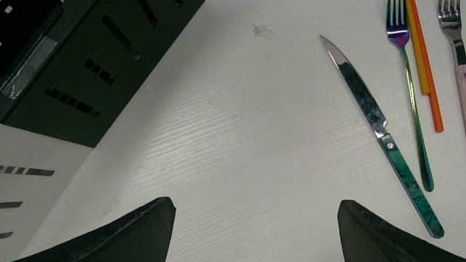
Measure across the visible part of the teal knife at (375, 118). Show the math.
True span ≈ 21.9 cm
Opposite edges: (334, 44), (440, 236)
Apparent span = sqrt((440 - 334)^2 + (236 - 44)^2) = 219 px
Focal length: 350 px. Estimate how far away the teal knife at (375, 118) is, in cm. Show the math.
Depth = focal length * true span / apparent span = 350 * 21.9 / 219 = 35.0 cm
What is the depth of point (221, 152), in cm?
34.1
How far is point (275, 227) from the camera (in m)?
0.337
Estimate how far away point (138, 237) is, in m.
0.114
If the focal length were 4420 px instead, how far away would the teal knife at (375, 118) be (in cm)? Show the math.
Depth = focal length * true span / apparent span = 4420 * 21.9 / 219 = 442.0 cm
